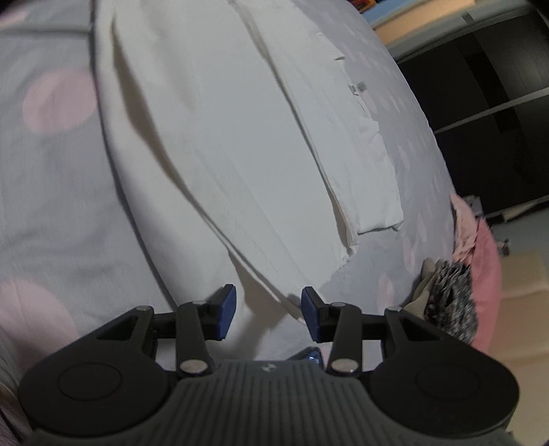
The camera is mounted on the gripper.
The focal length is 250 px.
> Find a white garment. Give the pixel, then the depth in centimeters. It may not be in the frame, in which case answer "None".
[240, 137], 21 centimetres
